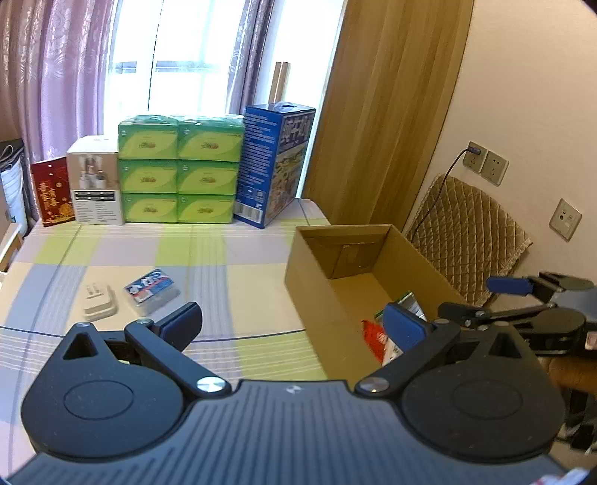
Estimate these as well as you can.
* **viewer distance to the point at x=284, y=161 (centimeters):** 63.2
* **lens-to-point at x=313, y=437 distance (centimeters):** 4.4
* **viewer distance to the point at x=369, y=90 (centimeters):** 69.9
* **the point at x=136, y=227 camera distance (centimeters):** 56.8
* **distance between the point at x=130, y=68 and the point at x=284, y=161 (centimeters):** 129.3
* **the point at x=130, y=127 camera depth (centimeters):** 44.5
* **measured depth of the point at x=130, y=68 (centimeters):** 115.2
